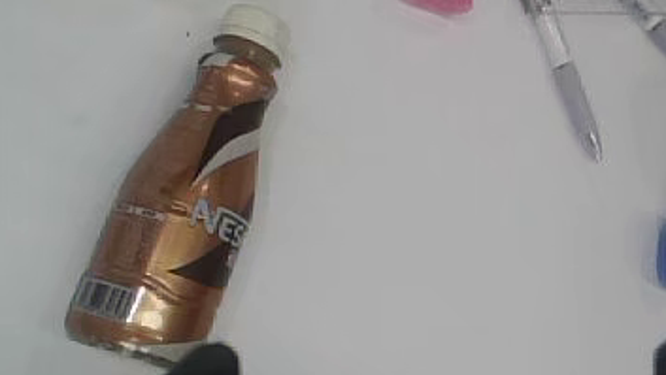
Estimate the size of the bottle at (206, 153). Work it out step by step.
Actual span ≈ 15.3 cm
Edges: (128, 349), (257, 27)
Span in the image = √((257 − 128)² + (349 − 27)²) = 347 px
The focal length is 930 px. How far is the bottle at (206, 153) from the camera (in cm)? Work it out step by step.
Distance = focal length × actual span / span in the image = 930 × 15.3 / 347 = 41.0 cm
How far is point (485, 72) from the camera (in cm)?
50.1
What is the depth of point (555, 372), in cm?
48.2
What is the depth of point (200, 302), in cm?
39.1
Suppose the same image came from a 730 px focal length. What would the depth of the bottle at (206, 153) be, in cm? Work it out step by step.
Distance = focal length × actual span / span in the image = 730 × 15.3 / 347 = 32.2 cm
